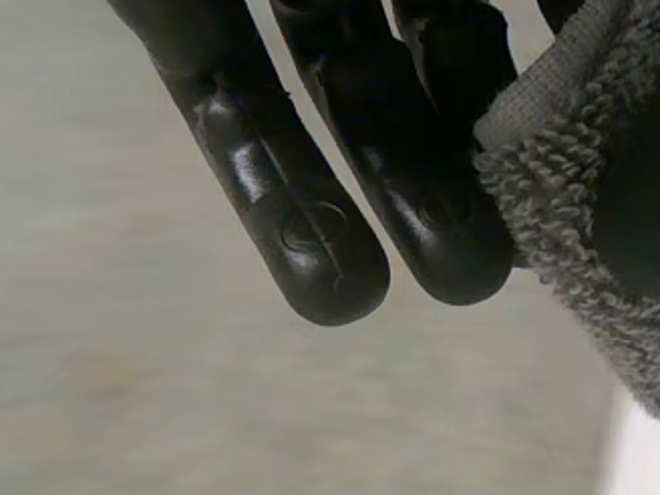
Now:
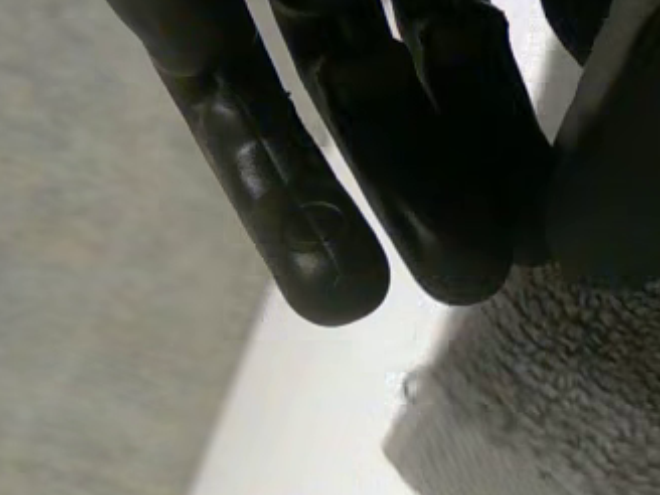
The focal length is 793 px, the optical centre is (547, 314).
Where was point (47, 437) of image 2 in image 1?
out of view
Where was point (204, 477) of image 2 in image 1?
out of view
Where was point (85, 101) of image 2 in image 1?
[427, 388]
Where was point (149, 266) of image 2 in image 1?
out of view
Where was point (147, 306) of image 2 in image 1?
out of view
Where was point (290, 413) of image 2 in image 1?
out of view
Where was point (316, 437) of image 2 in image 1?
out of view
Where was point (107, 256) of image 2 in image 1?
out of view
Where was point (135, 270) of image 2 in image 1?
out of view
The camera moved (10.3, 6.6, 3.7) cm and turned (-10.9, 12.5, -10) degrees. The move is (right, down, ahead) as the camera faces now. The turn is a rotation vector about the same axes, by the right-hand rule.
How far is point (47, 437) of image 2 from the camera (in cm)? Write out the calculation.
Same point in image 1: out of view, so can't triangulate
Depth ≈ 59.5 cm
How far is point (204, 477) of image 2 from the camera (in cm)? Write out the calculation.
Same point in image 1: out of view, so can't triangulate
Depth ≈ 63.9 cm
